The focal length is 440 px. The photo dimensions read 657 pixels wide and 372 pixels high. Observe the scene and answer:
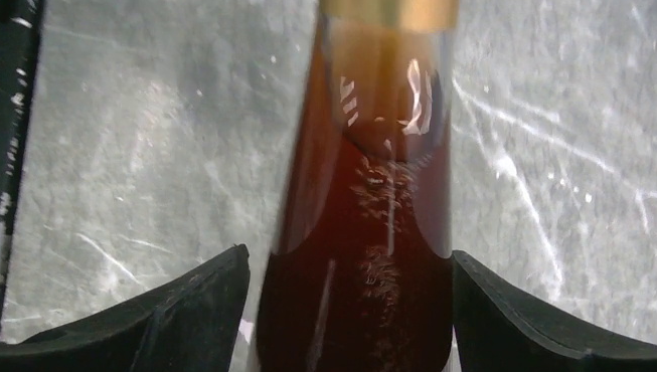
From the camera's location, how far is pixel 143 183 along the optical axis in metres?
0.243

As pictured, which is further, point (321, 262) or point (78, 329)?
point (321, 262)

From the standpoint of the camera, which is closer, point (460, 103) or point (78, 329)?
point (78, 329)

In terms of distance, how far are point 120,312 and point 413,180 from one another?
7.0 centimetres

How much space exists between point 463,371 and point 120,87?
220mm

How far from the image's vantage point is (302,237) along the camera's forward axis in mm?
108

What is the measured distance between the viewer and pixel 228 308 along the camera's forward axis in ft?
0.428

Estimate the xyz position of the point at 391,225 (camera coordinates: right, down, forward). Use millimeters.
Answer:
(15, 10, 104)

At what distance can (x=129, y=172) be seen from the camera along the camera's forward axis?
0.242 meters

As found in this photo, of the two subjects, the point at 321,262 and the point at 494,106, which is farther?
the point at 494,106

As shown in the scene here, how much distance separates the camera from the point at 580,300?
261 millimetres

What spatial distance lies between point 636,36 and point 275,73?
229mm

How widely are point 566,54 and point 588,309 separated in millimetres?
161

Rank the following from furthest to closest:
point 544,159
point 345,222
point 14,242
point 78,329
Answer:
1. point 544,159
2. point 14,242
3. point 345,222
4. point 78,329

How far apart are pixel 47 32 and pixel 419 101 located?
0.226 meters

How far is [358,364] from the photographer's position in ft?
0.350

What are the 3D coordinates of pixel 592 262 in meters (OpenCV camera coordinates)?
(0.168, 0.049, 0.262)

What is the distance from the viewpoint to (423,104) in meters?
0.100

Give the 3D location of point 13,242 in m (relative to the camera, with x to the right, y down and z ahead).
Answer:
(-0.163, 0.030, 0.237)

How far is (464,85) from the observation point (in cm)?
25.7

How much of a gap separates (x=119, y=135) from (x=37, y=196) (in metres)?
0.052

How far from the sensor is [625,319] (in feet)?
0.864

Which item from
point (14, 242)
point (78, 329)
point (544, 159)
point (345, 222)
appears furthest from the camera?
point (544, 159)
